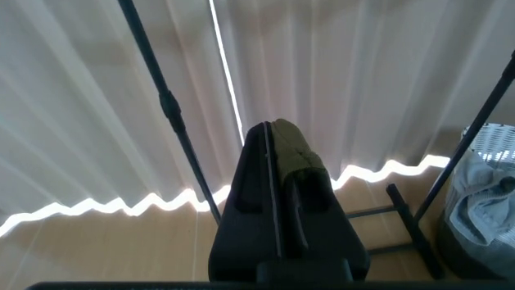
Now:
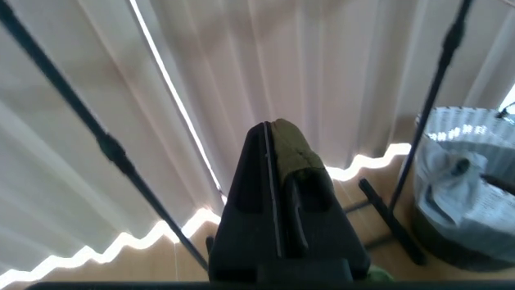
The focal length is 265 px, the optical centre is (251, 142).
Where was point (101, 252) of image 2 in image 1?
[131, 206]
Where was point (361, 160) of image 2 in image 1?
[393, 165]
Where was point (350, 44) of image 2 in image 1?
[408, 44]
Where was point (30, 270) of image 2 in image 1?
[70, 207]
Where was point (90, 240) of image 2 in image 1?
[123, 193]
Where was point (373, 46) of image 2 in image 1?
[432, 49]
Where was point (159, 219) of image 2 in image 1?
[187, 187]
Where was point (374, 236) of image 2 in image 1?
[393, 242]
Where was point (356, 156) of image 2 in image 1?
[389, 160]
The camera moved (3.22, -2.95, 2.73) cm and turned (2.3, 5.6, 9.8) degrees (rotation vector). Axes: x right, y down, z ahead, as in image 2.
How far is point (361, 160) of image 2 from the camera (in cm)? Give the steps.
In image 1: (393, 165)
Lens distortion: small
Without the rotation = (393, 165) rotated by (-2.3, -5.6, -9.8) degrees = (364, 153)
Shift in y = 153 − 160 = -7 px, too small to triangulate
Depth by eye ≈ 121.3 cm
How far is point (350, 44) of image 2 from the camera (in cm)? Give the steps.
In image 1: (408, 44)
Lens distortion: small
Without the rotation = (408, 44) rotated by (-2.3, -5.6, -9.8) degrees = (356, 39)
Shift in x = 356 − 350 = 6 px, too small to triangulate
Depth by eye ≈ 78.9 cm
